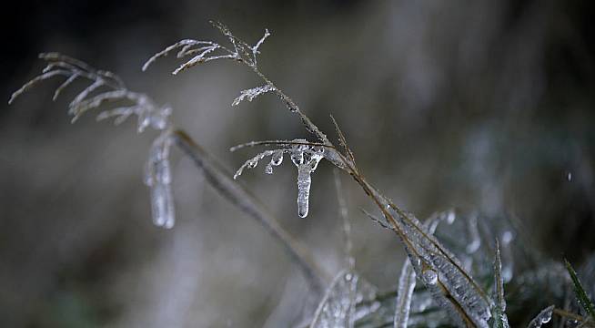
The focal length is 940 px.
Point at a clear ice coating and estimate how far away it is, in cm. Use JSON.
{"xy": [160, 181], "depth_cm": 32.9}
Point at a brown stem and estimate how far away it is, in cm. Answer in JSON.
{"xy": [253, 209], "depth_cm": 32.8}
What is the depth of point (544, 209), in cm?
43.2
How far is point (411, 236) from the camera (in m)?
0.269
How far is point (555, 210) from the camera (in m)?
0.425
